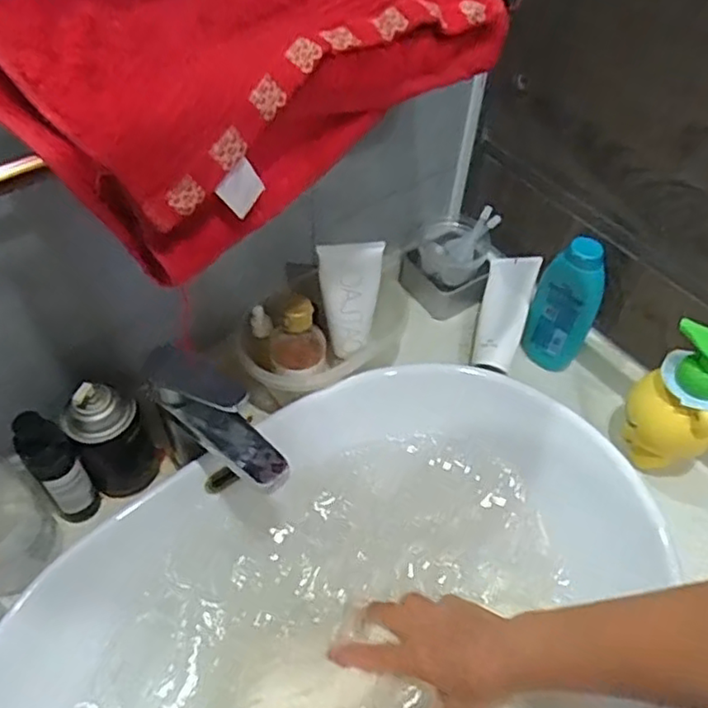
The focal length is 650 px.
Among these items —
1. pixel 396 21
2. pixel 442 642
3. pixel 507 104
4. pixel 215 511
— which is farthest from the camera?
pixel 507 104

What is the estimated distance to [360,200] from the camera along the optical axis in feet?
2.412

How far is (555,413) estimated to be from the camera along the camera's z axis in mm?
633

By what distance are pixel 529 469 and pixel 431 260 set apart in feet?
0.850

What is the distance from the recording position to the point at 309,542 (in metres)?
0.607

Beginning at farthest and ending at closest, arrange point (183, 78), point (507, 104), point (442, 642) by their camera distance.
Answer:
point (507, 104) → point (442, 642) → point (183, 78)

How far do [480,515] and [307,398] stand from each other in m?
0.205

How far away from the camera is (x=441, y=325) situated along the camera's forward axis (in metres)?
0.768

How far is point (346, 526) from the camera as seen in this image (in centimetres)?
61.7

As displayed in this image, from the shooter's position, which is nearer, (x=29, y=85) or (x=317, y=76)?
(x=29, y=85)

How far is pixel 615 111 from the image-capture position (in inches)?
21.81

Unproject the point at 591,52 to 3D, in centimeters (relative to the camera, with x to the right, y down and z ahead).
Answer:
(19.9, -25.3, 54.5)

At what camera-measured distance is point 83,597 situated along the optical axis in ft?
1.764

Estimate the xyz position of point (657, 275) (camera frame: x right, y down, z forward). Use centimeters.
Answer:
(29.1, -7.6, 62.3)

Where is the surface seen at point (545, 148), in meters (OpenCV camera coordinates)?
(0.190, -0.204, 0.644)

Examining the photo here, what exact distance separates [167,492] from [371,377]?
22.3 centimetres

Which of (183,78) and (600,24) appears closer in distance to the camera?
(183,78)

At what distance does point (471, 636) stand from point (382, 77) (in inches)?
16.51

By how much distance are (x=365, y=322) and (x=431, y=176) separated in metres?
0.217

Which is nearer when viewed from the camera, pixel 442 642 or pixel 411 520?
pixel 442 642

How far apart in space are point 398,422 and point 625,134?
1.104 ft

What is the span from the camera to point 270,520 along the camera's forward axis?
609 mm

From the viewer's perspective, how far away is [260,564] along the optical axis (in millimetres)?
589
